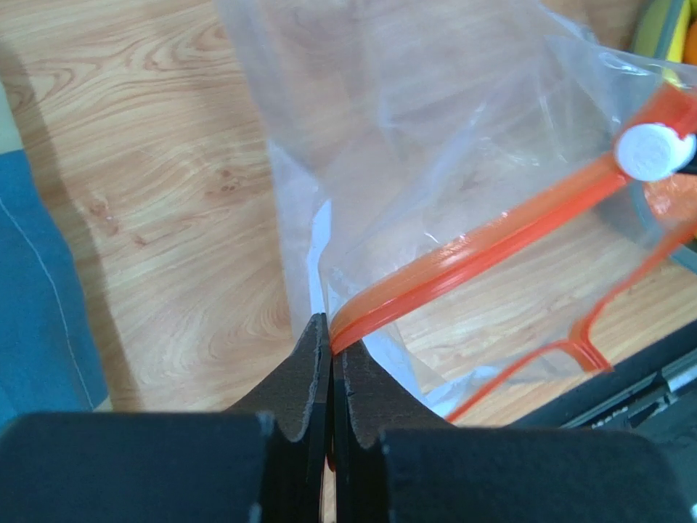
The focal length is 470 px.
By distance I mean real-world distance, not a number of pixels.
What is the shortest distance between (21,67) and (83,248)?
0.129 metres

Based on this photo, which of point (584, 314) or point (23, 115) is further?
point (584, 314)

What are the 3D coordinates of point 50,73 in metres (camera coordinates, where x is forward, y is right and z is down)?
(0.319, -0.207, -0.130)

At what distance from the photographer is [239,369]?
0.349m

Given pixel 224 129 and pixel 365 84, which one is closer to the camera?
pixel 224 129

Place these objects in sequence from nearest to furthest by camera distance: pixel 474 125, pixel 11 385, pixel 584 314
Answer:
pixel 11 385
pixel 474 125
pixel 584 314

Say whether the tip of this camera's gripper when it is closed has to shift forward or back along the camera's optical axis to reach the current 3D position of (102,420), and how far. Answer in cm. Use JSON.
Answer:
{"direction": "back", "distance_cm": 11.6}

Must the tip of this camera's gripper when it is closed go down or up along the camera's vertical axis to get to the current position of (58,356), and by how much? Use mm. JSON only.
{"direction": "down", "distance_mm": 32}

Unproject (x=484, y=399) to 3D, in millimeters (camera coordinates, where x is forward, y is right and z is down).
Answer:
(396, 114, 115)

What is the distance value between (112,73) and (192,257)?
141 millimetres

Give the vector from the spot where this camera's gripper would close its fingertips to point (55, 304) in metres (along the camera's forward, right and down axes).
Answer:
(0.115, -0.163, 0.004)

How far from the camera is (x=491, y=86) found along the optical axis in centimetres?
39.5

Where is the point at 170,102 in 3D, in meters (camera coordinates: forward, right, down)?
(0.337, -0.129, -0.115)

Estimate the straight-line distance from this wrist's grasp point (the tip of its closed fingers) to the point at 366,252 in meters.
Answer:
0.224

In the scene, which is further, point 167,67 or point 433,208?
point 433,208

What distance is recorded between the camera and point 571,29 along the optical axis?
0.409m

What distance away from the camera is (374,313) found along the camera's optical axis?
123mm

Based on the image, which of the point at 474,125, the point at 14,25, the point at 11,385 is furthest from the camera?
the point at 474,125

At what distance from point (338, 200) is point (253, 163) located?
71 millimetres

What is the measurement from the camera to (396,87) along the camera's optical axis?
37.7 centimetres

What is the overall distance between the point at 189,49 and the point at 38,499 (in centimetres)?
36.8

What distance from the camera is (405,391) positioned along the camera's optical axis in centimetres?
8.7

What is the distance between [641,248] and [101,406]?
0.452 meters

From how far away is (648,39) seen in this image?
392 millimetres

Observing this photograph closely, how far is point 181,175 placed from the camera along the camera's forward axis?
0.339 m

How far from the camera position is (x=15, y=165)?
273 millimetres

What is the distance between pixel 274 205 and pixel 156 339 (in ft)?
0.428
